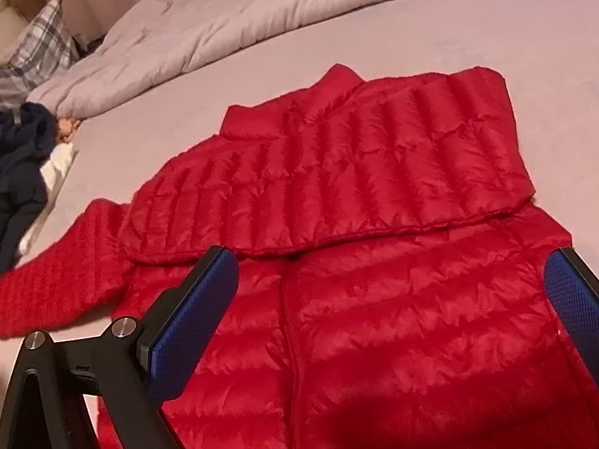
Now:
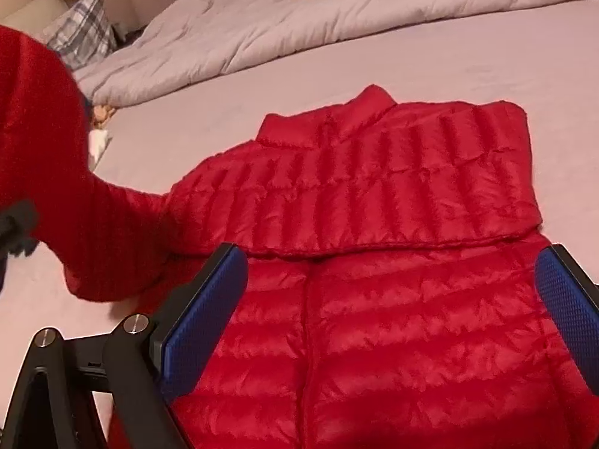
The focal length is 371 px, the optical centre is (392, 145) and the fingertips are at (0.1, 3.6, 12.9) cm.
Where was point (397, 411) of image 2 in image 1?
[398, 419]
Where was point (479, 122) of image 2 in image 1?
[454, 92]
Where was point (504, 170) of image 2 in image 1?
[487, 140]
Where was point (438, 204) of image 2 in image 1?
[418, 183]
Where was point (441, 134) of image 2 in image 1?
[414, 108]
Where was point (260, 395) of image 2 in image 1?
[244, 411]
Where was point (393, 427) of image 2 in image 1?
[395, 438]
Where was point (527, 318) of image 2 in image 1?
[533, 300]
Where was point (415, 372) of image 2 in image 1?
[413, 373]
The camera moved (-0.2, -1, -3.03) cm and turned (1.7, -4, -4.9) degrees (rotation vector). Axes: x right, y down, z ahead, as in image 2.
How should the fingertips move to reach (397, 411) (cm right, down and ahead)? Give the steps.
Same point in image 1: (398, 419)
Lens distortion: large, but it mostly cancels out here
With the camera's turn undone = (398, 419) rotated by (-1.7, 4, 4.9) degrees = (400, 437)
Disparity in y = 437 - 411 = 26 px
Pixels from centre = 437 - 145 = 292 px
Depth = (focal length × move down - pixels from centre × move ahead) / disparity = (371 × (-1) - 292 × (-3.03)) / 26 = (-371 - (-884.76)) / 26 = 513.76 / 26 = 19.8 cm
Right of the camera ≈ 0.4 cm
Down from the camera ≈ 17.4 cm
From the fingertips = (right, down, depth) - fingertips = (0.4, 17.4, 19.8) - (0.1, 3.6, 12.9) = (0.3, 13.8, 6.9) cm
Would closing now pinch that exact spot? no
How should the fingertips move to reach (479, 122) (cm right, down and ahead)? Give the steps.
Same point in image 1: (454, 92)
Lens distortion: small
With the camera's turn undone = (454, 92) rotated by (-1.7, 4, 4.9) degrees = (485, 109)
Disparity in y = 109 - 122 = -13 px
Pixels from centre = 109 - 145 = -36 px
Depth = (focal length × move down - pixels from centre × move ahead) / disparity = (371 × (-1) - (-36) × (-3.03)) / (-13) = (-371 - 109.08) / (-13) = -480.08 / (-13) = 36.9 cm
Right of the camera = (x - centre x) × depth / focal length = (479 - 392) × 36.9 / 371 = 8.7 cm
Down from the camera = (y - centre y) × depth / focal length = (122 - 145) × 36.9 / 371 = -2.3 cm
From the fingertips = (right, down, depth) - fingertips = (8.7, -2.3, 36.9) - (0.1, 3.6, 12.9) = (8.6, -5.9, 24.0) cm
Would closing now pinch that exact spot? no
